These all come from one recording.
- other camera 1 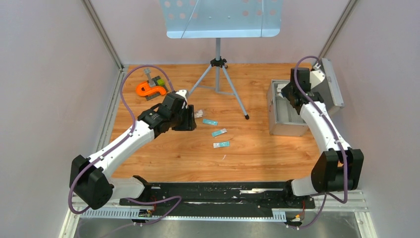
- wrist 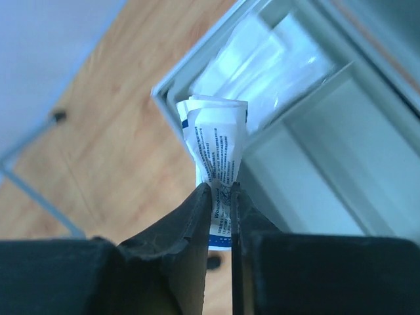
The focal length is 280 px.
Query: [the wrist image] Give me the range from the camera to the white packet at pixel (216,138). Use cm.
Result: 13.0 centimeters
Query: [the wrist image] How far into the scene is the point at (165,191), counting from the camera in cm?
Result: 40.5 centimeters
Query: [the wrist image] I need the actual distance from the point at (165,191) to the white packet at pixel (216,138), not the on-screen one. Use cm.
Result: 28.8 centimeters
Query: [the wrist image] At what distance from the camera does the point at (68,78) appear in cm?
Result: 49.5 centimeters
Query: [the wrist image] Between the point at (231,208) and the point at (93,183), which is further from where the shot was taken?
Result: the point at (93,183)
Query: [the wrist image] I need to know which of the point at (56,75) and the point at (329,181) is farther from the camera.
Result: the point at (56,75)
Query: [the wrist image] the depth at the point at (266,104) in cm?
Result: 23.7 centimeters
